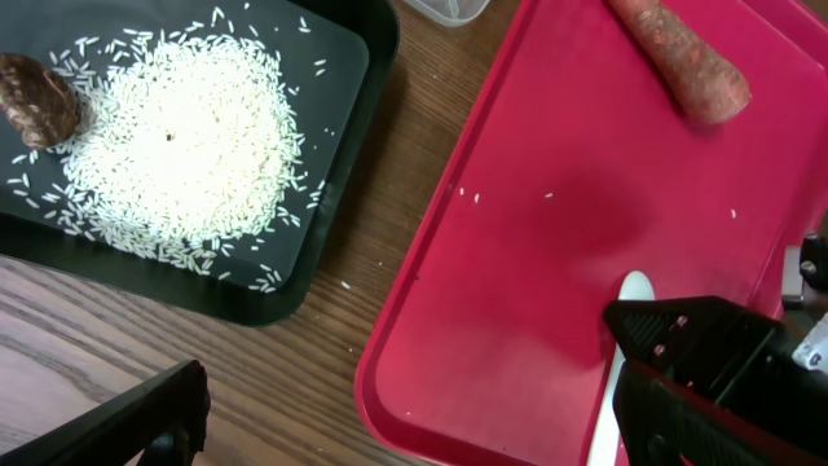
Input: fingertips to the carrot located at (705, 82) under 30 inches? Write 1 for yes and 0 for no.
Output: 1
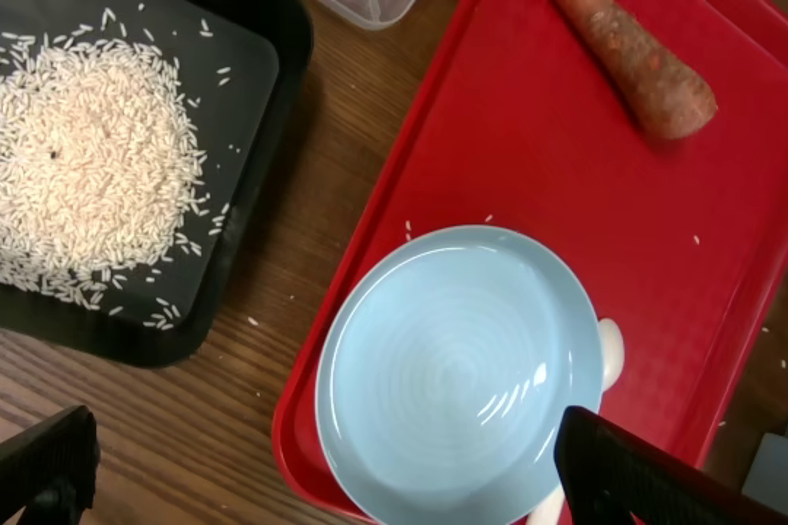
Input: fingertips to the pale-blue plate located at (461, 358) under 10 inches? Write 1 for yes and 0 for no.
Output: 1
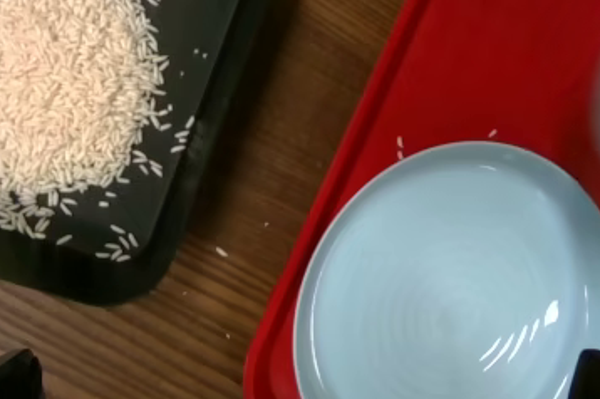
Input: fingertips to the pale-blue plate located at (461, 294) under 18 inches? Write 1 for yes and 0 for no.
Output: 1
